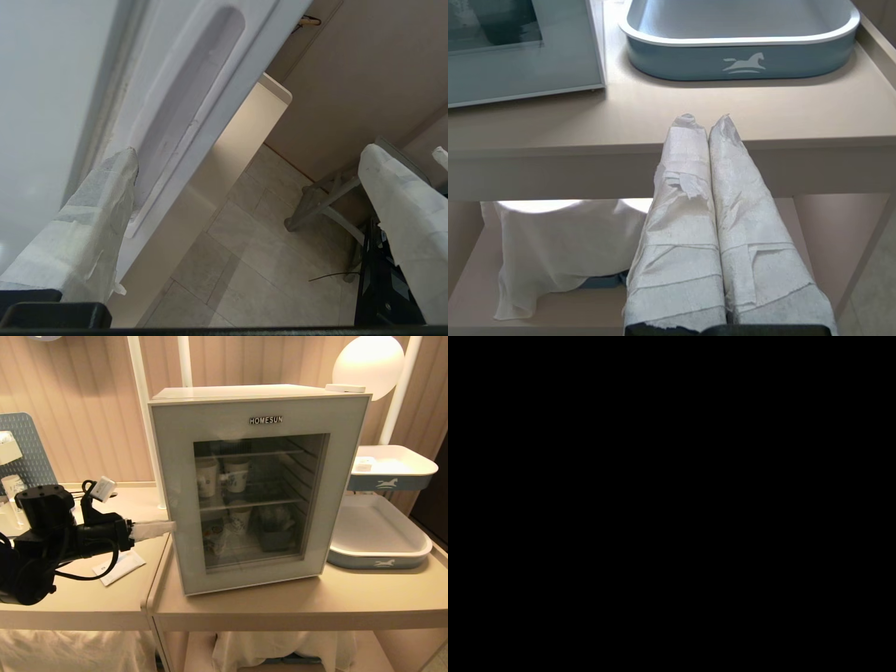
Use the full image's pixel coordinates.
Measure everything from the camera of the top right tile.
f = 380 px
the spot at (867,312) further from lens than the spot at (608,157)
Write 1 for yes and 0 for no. 1
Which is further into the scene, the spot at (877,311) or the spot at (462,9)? the spot at (877,311)
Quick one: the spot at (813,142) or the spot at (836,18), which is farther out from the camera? the spot at (836,18)
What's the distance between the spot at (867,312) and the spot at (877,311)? 3.1 centimeters
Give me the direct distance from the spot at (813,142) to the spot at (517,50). 36.2 centimeters
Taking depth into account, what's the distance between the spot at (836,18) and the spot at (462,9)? 50.7 centimeters
